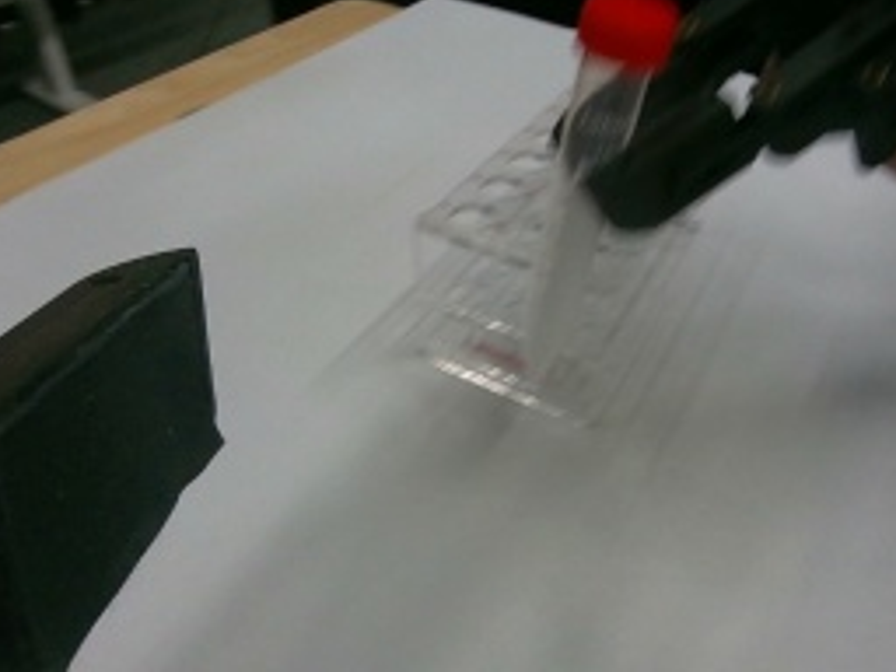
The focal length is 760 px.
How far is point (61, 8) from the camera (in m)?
2.112
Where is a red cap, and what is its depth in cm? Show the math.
Location: (631, 15)
Edge pixels: (584, 3), (671, 41)
Size in the image = √((671 - 584)² + (41 - 3)²) = 95 px
Physical size ≈ 2.1 cm
Distance = focal length × physical size / size in the image = 760 × 2.1 / 95 = 16.8 cm
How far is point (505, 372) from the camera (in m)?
0.318
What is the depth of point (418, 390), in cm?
31.4
